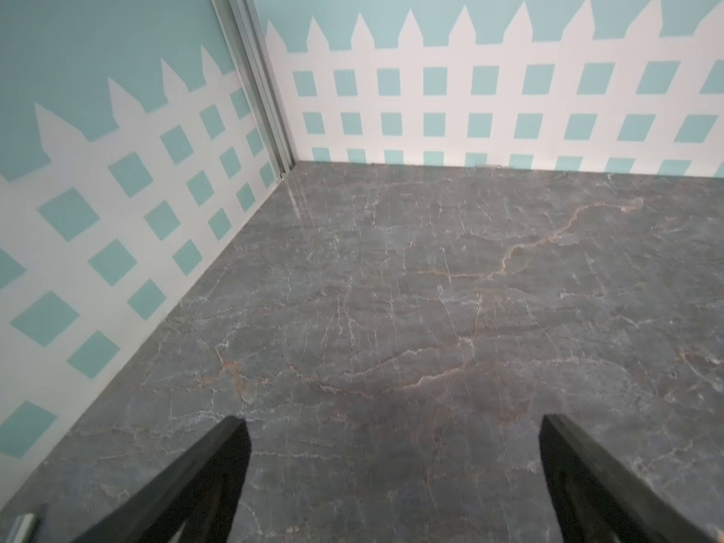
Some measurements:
[INFO] range to the spot at (512, 82): 342 millimeters
[INFO] additional distance the spot at (213, 116) beyond the spot at (104, 102): 109 millimeters
[INFO] the spot at (428, 224) / the spot at (392, 122) distance: 177 millimeters
[INFO] 3D dist the spot at (626, 394) to the spot at (512, 82): 328 millimeters
[INFO] 3D dist the spot at (563, 261) to the spot at (104, 102): 430 millimeters
[INFO] the spot at (626, 394) distance from lens: 180 millimeters
[INFO] sensor-to-spot at (428, 224) distance: 323 millimeters
[INFO] which nearer the spot at (392, 122) vs the spot at (563, 261): The spot at (563, 261)
